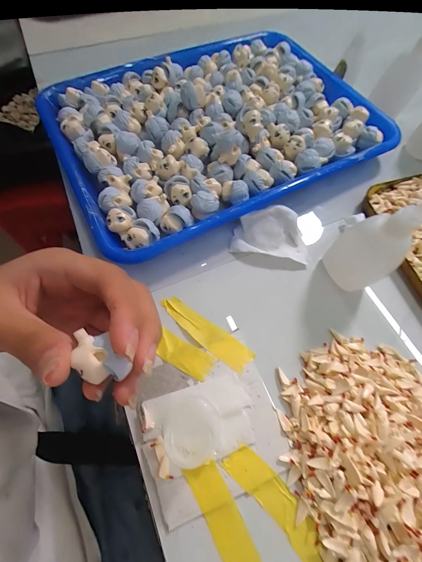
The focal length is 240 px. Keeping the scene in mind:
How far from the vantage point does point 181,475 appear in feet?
0.499

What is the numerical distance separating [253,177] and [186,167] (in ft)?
0.207

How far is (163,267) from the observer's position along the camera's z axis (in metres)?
0.199

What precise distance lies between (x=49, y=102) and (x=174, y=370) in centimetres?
32.1

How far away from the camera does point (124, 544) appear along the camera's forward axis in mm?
242

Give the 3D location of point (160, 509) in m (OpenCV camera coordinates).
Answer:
(-0.031, 0.140, 0.147)

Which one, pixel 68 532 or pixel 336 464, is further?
pixel 68 532

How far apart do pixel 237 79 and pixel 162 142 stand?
128mm

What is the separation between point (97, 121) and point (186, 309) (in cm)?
21.1

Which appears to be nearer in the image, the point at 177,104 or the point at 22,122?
the point at 177,104

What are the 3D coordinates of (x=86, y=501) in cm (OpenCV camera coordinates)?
(-12.8, 22.8, 24.6)

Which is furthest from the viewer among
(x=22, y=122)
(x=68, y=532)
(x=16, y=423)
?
(x=22, y=122)

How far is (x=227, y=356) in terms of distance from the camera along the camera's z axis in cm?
18.1

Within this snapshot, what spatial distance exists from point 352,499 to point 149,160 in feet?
0.982

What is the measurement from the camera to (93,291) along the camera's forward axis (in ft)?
0.418

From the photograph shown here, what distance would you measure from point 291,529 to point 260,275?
174 millimetres

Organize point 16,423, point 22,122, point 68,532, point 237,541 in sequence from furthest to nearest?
point 22,122
point 68,532
point 16,423
point 237,541

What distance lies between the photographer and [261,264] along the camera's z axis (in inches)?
8.54

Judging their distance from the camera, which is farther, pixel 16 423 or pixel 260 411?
pixel 16 423

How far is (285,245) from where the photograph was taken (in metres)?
0.224

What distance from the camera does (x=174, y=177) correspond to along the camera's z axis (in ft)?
0.700

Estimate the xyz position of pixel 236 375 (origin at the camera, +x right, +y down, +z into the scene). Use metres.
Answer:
(0.019, 0.070, 0.176)

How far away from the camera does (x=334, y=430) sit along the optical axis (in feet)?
0.516
